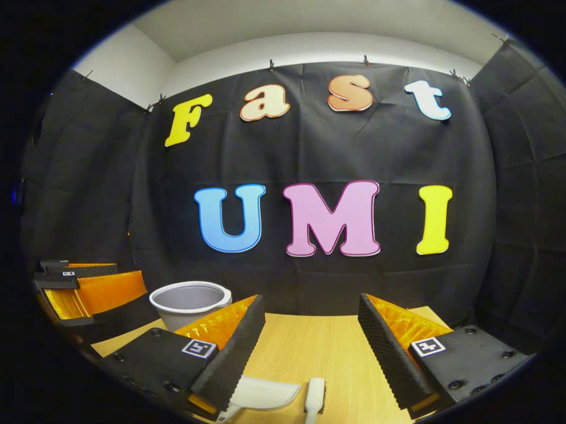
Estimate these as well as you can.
Along the camera's viewing axis, point <346, 185> is 53.5 cm out.
Going straight from point <206, 192> to point <304, 88> covers 51.7 cm.
From where the picture was taken, point <390, 130> is about 50.0 cm away.
From where the picture was taken, point <206, 192> is about 63.2 cm away.
Measured from the camera, point <448, 288> is 46.0 cm away.
The segment joining point <298, 83> and point <390, 130> has a length of 36.4 cm.
